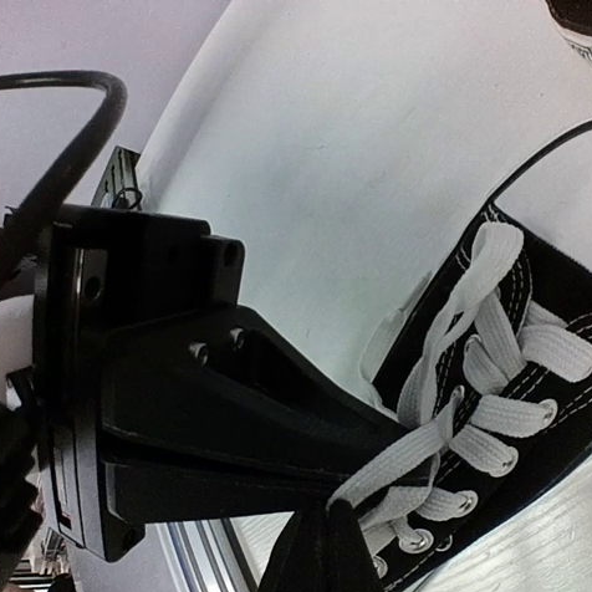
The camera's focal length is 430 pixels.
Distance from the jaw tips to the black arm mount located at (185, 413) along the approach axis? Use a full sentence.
Depth-wise, along the approach, the black arm mount located at (185, 413) lies in front of the fingers by 0.6cm.
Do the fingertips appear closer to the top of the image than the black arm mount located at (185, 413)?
No.
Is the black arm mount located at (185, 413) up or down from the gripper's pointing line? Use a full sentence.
In gripper coordinates, pointing straight at the black arm mount located at (185, 413) requires the gripper to move up.
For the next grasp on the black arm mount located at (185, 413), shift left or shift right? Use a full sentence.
Compared with the jaws, the black arm mount located at (185, 413) is off to the left.
